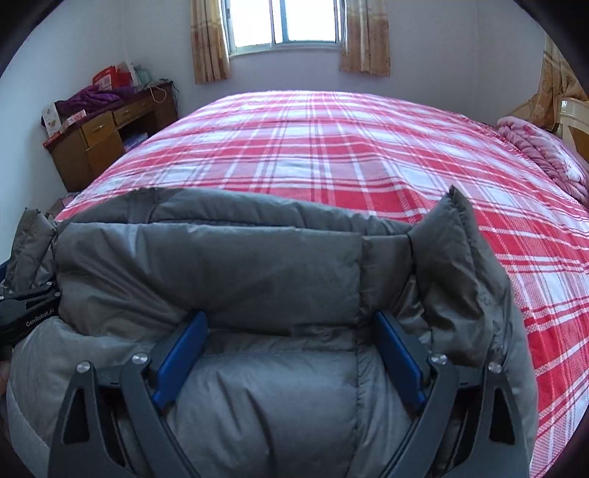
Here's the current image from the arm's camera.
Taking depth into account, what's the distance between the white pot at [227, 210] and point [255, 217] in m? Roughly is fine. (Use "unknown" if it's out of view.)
unknown
